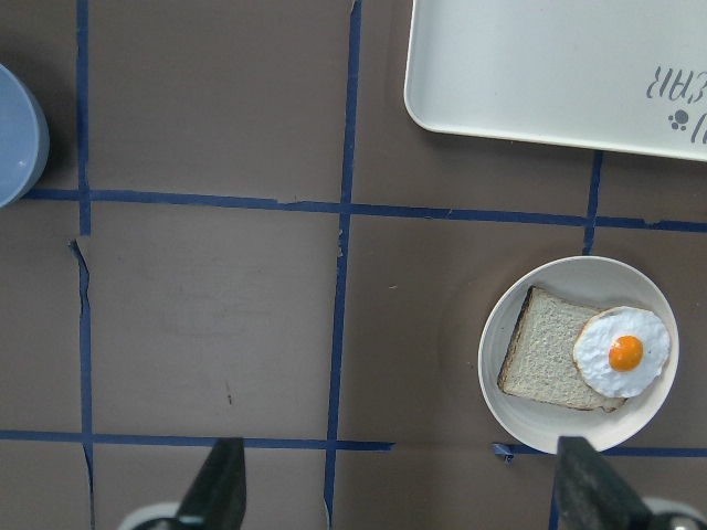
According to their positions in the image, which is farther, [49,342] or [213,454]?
[49,342]

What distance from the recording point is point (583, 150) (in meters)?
0.490

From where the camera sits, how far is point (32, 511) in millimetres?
508

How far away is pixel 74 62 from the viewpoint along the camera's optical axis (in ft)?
1.482

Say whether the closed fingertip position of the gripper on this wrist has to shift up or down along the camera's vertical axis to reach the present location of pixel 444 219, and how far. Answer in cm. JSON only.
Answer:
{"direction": "up", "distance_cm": 10.3}

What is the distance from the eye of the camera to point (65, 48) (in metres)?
0.449

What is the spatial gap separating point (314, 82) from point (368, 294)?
0.203 meters

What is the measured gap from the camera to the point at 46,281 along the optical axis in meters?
0.477

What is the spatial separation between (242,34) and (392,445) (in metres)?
0.418

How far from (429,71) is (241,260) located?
0.247m

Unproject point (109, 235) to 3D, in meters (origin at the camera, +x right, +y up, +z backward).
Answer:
(-0.229, 0.029, -0.475)

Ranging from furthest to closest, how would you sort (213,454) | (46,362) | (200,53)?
1. (46,362)
2. (200,53)
3. (213,454)

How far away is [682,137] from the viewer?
492 millimetres

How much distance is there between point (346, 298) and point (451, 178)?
0.153 m

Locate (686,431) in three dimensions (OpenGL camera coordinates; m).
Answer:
(0.348, -0.173, -0.538)

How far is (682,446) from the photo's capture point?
1.774ft

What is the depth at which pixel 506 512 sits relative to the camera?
1.766 ft

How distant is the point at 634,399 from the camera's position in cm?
51.0

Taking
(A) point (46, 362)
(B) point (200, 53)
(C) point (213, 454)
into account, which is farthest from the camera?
(A) point (46, 362)

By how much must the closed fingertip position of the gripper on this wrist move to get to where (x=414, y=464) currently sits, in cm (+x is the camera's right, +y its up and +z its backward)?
(4.7, -14.5, -36.4)

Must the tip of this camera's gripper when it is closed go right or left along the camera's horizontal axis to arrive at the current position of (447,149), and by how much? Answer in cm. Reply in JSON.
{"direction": "right", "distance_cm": 7.4}

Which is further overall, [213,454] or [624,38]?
[624,38]

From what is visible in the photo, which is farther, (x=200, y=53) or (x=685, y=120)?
(x=685, y=120)

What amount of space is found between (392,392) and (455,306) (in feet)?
0.350

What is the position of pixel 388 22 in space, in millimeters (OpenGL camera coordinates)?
(29, 221, -463)

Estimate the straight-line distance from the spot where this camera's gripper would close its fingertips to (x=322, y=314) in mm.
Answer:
340

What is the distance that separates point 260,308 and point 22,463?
28.0cm
